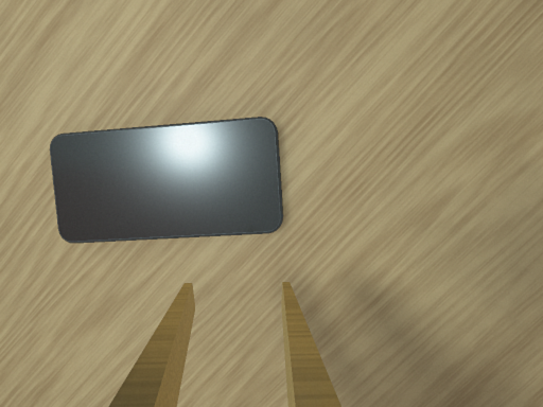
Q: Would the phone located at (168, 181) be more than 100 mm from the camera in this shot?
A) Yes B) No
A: A
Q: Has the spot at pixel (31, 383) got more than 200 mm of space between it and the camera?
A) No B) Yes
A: B
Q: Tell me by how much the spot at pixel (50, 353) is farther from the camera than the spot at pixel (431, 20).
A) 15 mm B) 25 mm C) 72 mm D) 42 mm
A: D
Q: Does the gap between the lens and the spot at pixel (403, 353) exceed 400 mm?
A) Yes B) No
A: B
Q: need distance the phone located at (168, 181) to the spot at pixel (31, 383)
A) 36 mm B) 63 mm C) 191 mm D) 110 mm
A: C
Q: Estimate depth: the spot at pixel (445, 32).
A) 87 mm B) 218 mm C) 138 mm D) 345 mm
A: B
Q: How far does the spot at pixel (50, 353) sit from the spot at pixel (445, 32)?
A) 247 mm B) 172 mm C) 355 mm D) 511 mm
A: C
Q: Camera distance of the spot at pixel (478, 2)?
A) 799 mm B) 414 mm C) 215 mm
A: C
